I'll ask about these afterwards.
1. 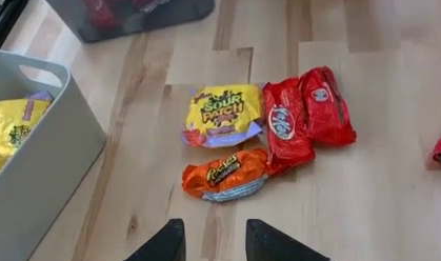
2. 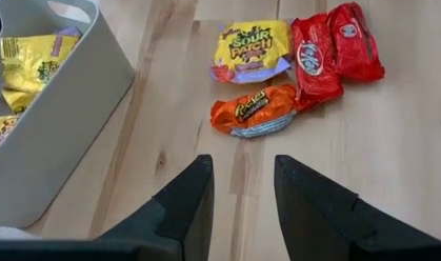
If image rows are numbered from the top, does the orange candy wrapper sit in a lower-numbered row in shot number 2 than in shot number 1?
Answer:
Yes
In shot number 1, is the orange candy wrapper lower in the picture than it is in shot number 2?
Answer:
Yes
